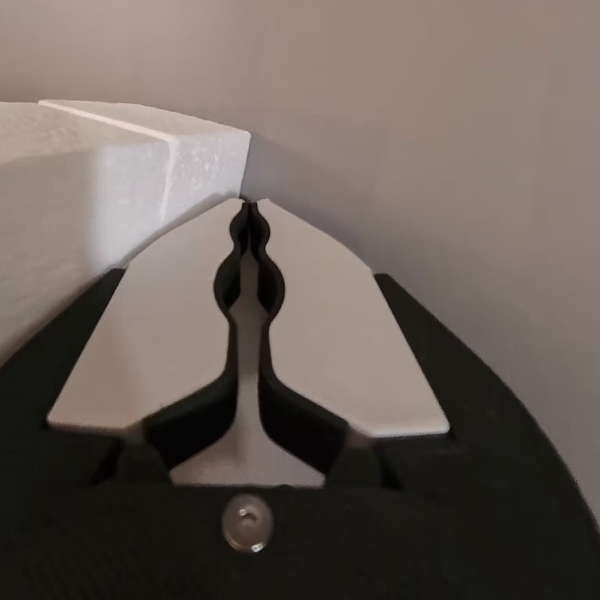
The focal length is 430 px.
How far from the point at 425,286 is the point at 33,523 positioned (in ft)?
0.394

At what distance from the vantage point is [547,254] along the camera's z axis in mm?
129

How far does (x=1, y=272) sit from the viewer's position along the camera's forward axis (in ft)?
0.229

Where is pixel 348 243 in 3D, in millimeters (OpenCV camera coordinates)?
(15, -21, 146)

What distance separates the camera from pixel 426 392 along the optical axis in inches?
3.05

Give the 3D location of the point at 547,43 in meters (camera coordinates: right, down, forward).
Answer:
(0.064, -0.068, 0.109)

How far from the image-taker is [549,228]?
0.416 ft

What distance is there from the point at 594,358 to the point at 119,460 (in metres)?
0.132

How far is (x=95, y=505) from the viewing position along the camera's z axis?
0.054m

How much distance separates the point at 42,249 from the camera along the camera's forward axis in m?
0.075

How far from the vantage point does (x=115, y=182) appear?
8.4 centimetres

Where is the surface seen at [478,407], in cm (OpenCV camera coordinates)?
(2.8, 1.6, 7.6)

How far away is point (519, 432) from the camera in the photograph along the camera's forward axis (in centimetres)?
7.4

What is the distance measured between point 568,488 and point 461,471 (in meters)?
0.014

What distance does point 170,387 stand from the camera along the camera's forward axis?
72mm
